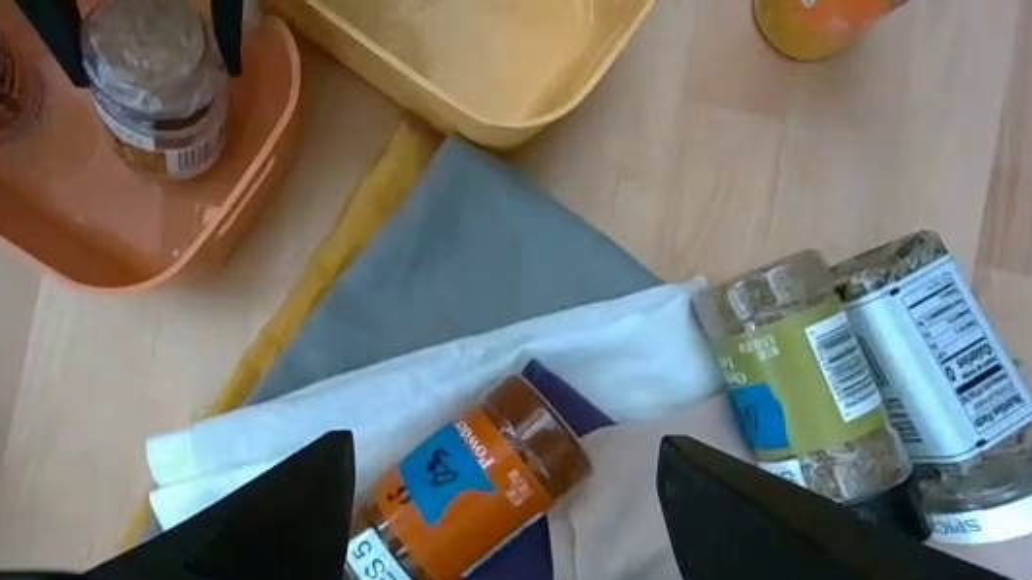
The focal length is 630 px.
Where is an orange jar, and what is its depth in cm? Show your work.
Location: (474, 485)
Edge pixels: (415, 450), (496, 550)
Span in pixels = sqrt((496 - 415)^2 + (550 - 450)^2) = 129 px
Physical span: about 4.1 cm
Depth = focal length * physical span / span in pixels = 630 * 4.1 / 129 = 20.0 cm
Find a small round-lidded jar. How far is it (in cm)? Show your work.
Location: (150, 49)
Edge pixels: (92, 90), (224, 90)
Span in pixels = 224 - 92 = 132 px
Physical span: about 3.8 cm
Depth = focal length * physical span / span in pixels = 630 * 3.8 / 132 = 18.1 cm
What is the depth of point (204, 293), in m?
0.245
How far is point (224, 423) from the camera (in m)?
0.218
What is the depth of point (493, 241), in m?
0.235
